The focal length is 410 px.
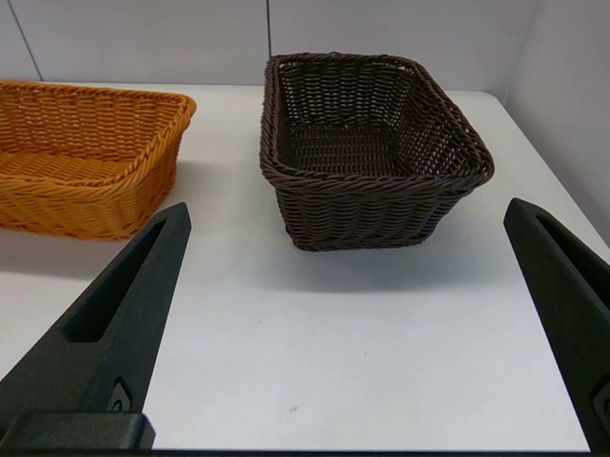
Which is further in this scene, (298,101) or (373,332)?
(298,101)

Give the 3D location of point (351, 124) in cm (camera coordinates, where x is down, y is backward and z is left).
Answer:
(-14.7, -58.2, -6.5)

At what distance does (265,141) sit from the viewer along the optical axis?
351 millimetres

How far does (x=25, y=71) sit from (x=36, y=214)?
49.4cm

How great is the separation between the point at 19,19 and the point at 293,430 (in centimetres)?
76.2

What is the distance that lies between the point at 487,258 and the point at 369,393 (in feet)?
0.61

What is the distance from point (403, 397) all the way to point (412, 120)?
1.109ft

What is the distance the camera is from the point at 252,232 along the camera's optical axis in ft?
1.35

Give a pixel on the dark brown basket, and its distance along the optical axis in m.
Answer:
(368, 149), 0.534 m

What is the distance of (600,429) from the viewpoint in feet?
0.27

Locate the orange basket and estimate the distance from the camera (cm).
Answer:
[42,155], 51.3 cm

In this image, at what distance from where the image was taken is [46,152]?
515mm

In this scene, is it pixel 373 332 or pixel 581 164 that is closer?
pixel 373 332

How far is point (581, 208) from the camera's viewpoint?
49.4cm

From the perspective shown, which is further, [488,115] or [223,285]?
[488,115]

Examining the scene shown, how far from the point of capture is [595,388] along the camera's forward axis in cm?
8.3

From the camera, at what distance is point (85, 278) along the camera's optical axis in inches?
14.31

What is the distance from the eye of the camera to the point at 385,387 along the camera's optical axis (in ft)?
0.93

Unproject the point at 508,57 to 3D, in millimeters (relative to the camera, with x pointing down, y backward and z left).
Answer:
(-282, -670, -335)
